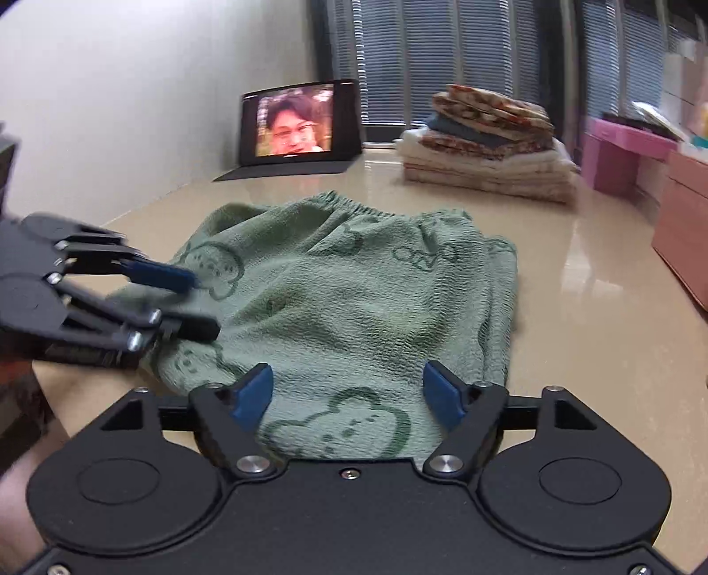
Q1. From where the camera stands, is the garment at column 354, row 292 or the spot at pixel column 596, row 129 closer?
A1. the garment at column 354, row 292

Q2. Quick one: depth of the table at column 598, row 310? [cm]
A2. 19.5 cm

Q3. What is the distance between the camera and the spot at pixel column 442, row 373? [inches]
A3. 4.3 in

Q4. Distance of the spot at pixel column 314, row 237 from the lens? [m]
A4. 0.265 m

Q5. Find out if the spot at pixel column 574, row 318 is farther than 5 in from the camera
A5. yes

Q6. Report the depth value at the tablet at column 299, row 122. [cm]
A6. 64.7 cm

